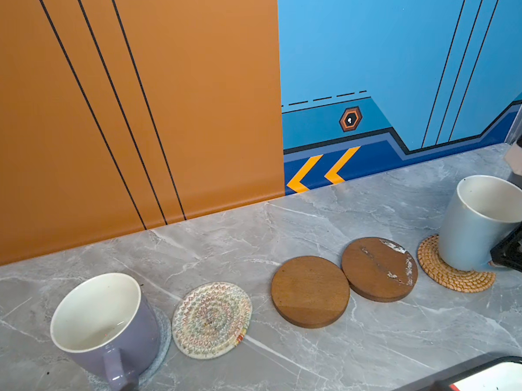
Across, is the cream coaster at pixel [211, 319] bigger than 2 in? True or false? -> true
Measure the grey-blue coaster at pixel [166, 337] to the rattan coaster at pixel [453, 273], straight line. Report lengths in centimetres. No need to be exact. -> 40 cm
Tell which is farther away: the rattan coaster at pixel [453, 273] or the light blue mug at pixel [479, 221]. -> the rattan coaster
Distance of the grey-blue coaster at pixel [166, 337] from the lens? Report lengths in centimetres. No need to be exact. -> 37 cm
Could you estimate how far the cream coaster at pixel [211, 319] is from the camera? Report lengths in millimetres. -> 384 mm
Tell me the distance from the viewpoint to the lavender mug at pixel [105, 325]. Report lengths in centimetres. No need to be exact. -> 35 cm
